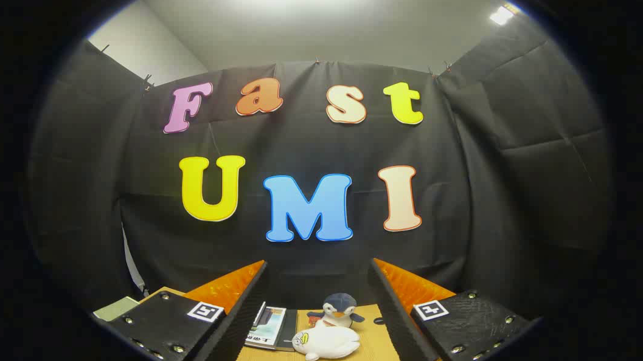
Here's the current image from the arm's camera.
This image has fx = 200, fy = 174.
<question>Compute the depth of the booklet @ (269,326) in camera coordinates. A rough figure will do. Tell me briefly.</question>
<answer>Approximately 18 in.</answer>
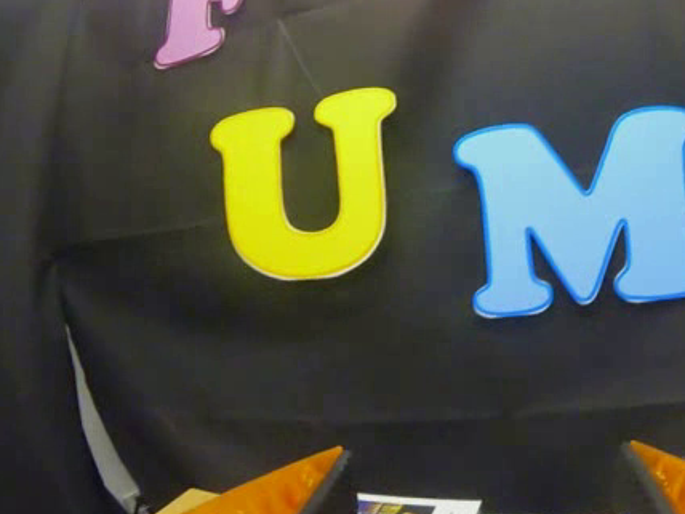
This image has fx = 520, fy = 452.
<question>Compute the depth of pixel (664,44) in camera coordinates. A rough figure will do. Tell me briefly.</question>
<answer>Approximately 23 in.</answer>
